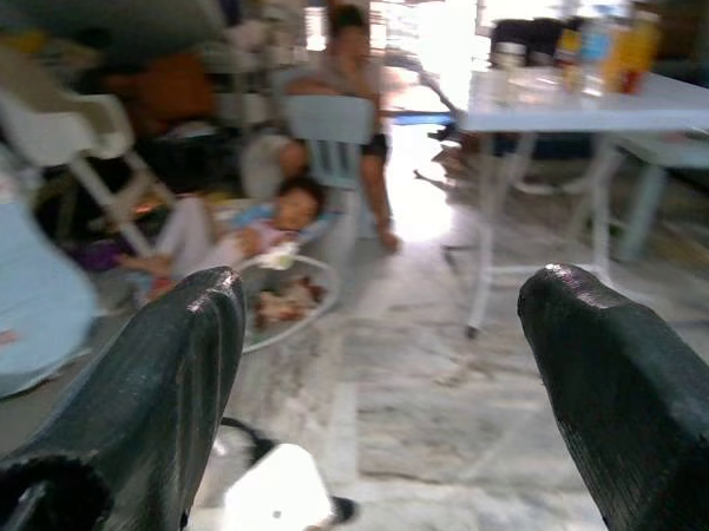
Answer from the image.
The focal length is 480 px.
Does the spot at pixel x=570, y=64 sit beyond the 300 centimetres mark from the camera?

no

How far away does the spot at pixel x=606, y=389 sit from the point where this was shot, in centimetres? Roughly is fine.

7 centimetres

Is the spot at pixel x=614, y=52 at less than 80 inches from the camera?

yes

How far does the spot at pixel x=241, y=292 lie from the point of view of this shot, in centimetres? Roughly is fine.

10 centimetres

